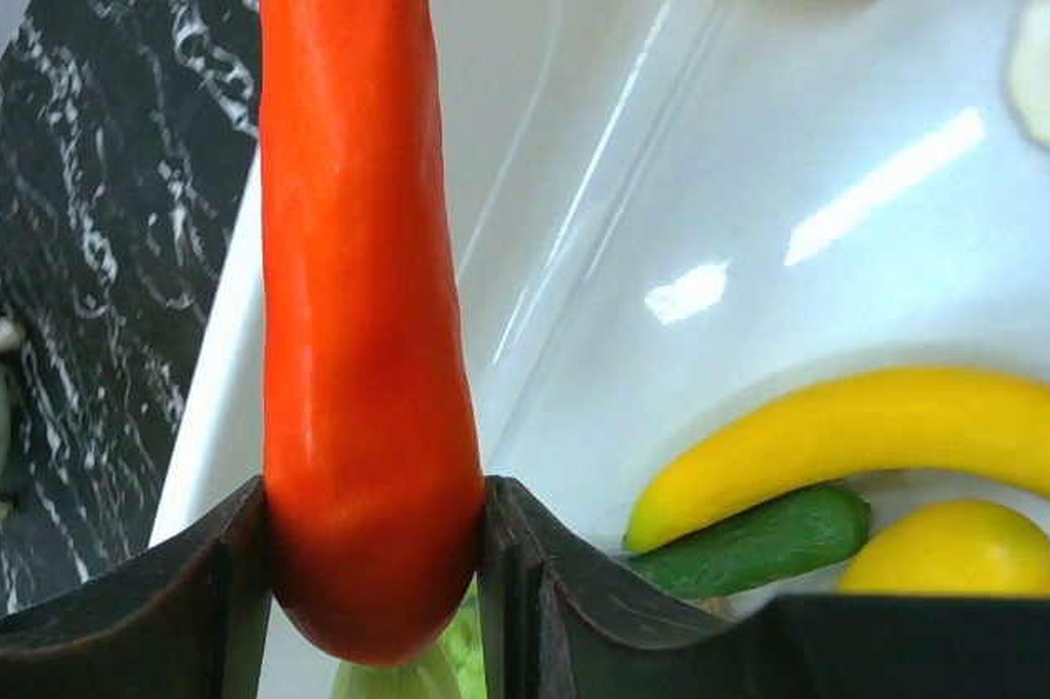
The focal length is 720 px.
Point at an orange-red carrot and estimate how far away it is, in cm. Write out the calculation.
Pixel: (372, 472)
Edges: (266, 333), (459, 331)
Size in pixels = sqrt((459 - 266)^2 + (333 - 331)^2) = 193 px
Physical size ≈ 3.2 cm
Depth = focal length * physical size / size in pixels = 720 * 3.2 / 193 = 11.9 cm
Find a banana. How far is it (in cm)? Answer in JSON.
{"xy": [964, 419], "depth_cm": 20.9}
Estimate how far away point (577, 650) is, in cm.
7.0
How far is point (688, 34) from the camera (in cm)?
26.9
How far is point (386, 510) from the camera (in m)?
0.118
